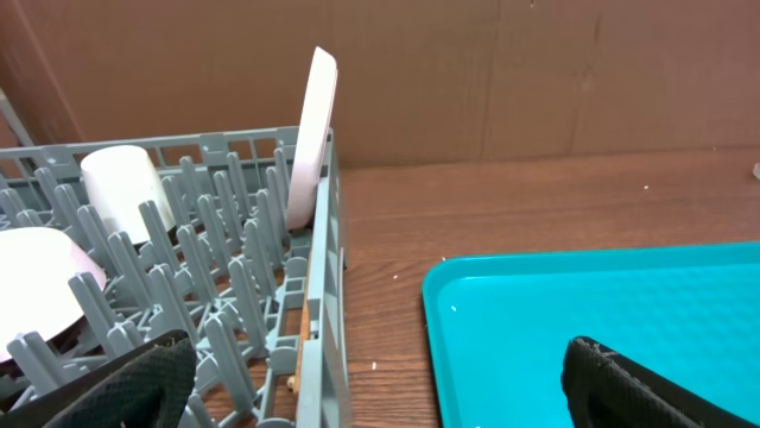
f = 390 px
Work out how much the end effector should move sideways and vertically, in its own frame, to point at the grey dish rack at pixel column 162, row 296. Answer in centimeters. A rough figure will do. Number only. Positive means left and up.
(+15, -9)
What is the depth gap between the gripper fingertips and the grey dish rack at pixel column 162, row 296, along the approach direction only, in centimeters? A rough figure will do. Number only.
14
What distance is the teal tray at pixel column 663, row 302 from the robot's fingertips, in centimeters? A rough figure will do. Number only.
34
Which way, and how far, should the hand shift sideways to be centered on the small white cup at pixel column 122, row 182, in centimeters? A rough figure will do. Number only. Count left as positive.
+25
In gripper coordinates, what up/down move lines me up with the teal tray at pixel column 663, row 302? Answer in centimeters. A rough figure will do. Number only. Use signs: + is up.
-14
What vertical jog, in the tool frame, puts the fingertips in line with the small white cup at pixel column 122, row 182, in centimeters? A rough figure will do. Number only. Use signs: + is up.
-6
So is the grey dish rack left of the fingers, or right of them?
left
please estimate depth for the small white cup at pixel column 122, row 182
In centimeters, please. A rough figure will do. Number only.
37
